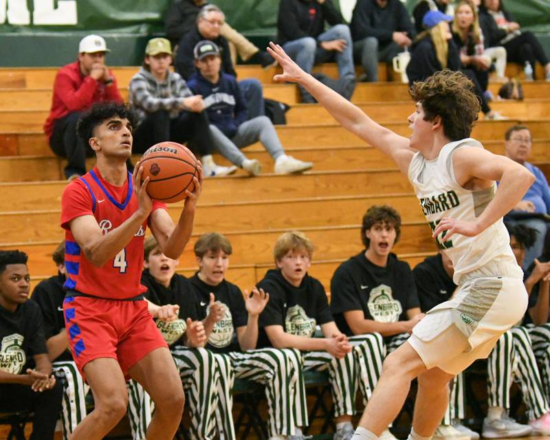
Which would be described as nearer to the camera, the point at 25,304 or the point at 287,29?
the point at 25,304

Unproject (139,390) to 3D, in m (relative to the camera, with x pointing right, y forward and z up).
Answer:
(-0.77, 9.67, -0.98)

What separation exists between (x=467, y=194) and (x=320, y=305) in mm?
3500

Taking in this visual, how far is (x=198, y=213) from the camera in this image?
42.8 ft

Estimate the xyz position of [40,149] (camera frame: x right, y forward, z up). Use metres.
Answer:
(-2.02, 14.49, 0.61)

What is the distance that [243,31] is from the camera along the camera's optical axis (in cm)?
1871

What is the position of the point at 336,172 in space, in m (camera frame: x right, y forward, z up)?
(0.53, 14.46, 0.40)

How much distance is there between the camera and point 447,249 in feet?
25.1

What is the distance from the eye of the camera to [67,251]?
26.2 feet

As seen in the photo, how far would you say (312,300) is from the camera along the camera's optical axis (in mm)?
10819

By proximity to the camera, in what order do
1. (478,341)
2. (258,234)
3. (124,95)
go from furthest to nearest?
(124,95) > (258,234) > (478,341)

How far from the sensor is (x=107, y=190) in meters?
8.07

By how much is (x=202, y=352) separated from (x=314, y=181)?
4.74 meters

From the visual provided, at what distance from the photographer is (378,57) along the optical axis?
18.0 metres

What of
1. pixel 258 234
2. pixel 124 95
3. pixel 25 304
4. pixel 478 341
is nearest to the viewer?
pixel 478 341

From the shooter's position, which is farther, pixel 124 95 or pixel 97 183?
pixel 124 95

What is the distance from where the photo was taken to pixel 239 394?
1060cm

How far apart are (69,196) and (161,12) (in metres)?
10.5

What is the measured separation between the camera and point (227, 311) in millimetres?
10498

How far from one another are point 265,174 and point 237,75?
10.5 ft

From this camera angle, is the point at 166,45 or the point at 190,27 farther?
the point at 190,27

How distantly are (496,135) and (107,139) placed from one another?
8.69 m

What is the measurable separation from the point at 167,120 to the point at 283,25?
3.78m
